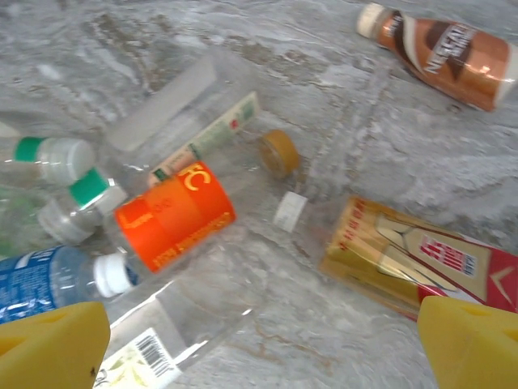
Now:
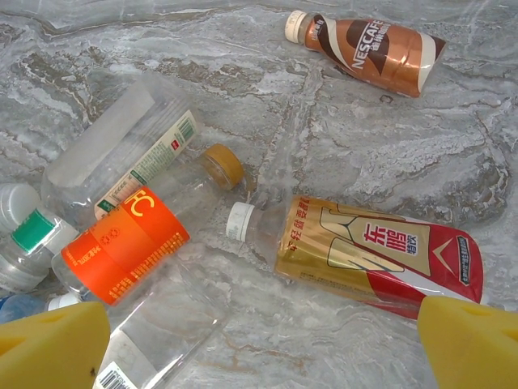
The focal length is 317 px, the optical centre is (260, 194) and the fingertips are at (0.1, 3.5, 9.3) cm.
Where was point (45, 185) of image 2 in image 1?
[105, 145]
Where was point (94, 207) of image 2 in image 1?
[148, 174]
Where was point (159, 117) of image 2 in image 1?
[221, 95]
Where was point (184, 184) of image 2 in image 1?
[236, 165]
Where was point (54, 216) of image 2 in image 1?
[109, 177]
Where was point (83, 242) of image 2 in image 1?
[136, 207]
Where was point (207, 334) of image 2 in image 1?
[239, 317]
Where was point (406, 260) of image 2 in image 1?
[461, 280]
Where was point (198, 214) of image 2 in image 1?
[246, 197]
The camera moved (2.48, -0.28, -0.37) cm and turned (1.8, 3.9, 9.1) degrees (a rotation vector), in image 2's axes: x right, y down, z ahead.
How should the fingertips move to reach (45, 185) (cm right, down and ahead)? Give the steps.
Same point in image 1: (105, 145)
Lens distortion: small
With the camera's turn undone = (105, 145) rotated by (-1.8, -3.9, -9.1) degrees = (73, 181)
Shift in x = 73 − 45 = 28 px
Pixels from centre = 73 − 260 = -187 px
Depth = (focal length × move right − pixels from centre × move ahead) ÷ shift = (317 × 2.48 − (-187) × (-0.37)) ÷ 28 = (786.16 − 69.19) ÷ 28 = 716.97 ÷ 28 = 25.6 cm
Right of the camera ≈ -17.5 cm
Down from the camera ≈ -0.8 cm
Offset = (right, down, depth) − fingertips = (-17.5, -0.8, 25.6) − (0.1, 3.5, 9.3) = (-17.6, -4.3, 16.3) cm
If I closed now, would that point be between the fingertips? no
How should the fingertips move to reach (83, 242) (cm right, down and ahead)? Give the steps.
Same point in image 1: (136, 207)
Lens distortion: small
With the camera's turn undone = (136, 207) rotated by (-1.8, -3.9, -9.1) degrees = (115, 239)
Shift in x = 115 − 83 = 32 px
Pixels from centre = 115 − 260 = -145 px
Depth = (focal length × move right − pixels from centre × move ahead) ÷ shift = (317 × 2.48 − (-145) × (-0.37)) ÷ 32 = (786.16 − 53.65) ÷ 32 = 732.51 ÷ 32 = 22.9 cm
Right of the camera = (x − centre x) × depth ÷ focal length = (83 − 260) × 22.9 ÷ 317 = -12.8 cm
Down from the camera = (y − centre y) × depth ÷ focal length = (242 − 194) × 22.9 ÷ 317 = 3.5 cm
Offset = (right, down, depth) − fingertips = (-12.8, 3.5, 22.9) − (0.1, 3.5, 9.3) = (-12.9, 0.0, 13.6) cm
If I closed now, would that point be between the fingertips? no
